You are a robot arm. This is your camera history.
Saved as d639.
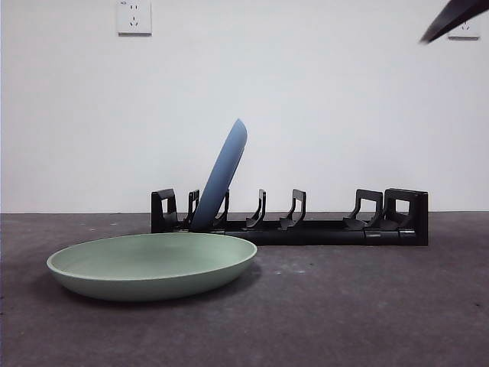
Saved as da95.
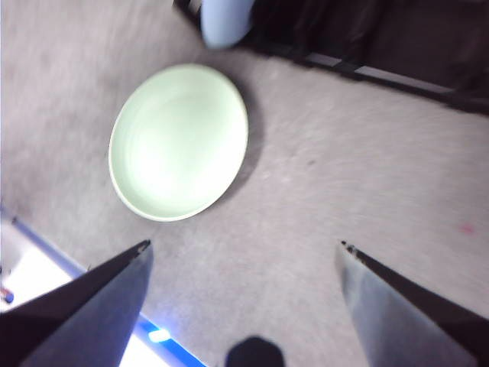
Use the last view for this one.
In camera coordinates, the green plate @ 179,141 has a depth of 0.451 metres.
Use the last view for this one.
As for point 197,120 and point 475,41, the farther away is point 197,120.
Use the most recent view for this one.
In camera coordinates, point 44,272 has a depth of 0.495 metres.
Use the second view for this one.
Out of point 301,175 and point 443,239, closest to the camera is point 443,239.
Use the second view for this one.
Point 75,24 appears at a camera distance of 0.568 metres.
